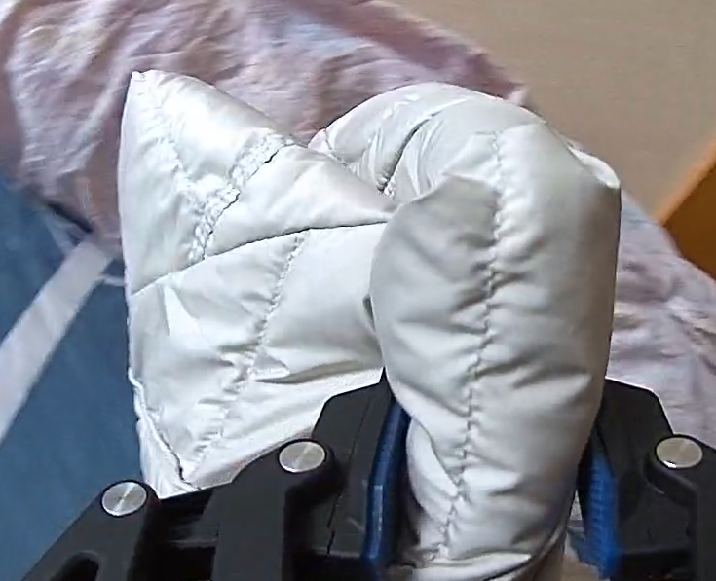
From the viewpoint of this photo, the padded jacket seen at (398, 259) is 8cm away.
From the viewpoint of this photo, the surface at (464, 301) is 8cm away.
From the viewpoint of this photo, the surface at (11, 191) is 41cm away.
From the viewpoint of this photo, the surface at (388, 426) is 9cm away.
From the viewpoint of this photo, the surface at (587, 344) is 8cm away.
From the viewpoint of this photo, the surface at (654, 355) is 57cm away.
